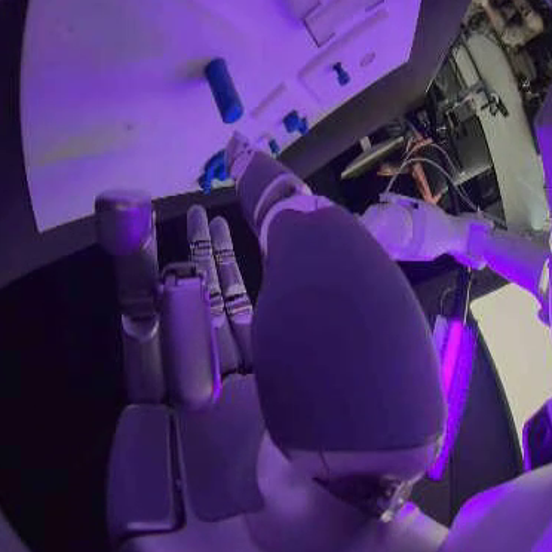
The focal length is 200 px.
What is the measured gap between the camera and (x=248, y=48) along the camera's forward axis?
0.365ft

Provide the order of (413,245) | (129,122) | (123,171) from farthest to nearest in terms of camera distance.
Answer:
(413,245) > (123,171) > (129,122)

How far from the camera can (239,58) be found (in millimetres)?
117

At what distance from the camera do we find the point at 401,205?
1.109ft

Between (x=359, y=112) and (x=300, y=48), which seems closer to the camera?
(x=300, y=48)

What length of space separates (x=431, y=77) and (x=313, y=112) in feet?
1.230

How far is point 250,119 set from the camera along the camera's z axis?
20.8 cm

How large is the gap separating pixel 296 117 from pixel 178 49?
0.178 meters

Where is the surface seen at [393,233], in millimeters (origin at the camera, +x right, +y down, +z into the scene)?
(224, -61, 334)

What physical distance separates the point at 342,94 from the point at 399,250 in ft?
0.825

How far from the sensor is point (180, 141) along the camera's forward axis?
0.567 feet

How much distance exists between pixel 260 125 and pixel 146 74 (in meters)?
0.171

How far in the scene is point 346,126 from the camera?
0.416 metres

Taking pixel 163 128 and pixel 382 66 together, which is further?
pixel 382 66

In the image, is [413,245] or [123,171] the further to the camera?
[413,245]

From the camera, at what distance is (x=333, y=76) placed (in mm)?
186

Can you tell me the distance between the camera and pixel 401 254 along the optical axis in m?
0.346

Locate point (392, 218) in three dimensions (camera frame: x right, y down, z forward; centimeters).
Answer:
(22.2, -8.3, 33.3)

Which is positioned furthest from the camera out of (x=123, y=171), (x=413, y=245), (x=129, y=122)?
(x=413, y=245)

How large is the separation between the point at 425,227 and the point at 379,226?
0.120m

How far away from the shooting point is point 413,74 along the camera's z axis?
0.853 ft

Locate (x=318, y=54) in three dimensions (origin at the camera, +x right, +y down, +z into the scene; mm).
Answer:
(43, -176, 146)

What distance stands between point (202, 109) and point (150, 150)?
0.062 meters
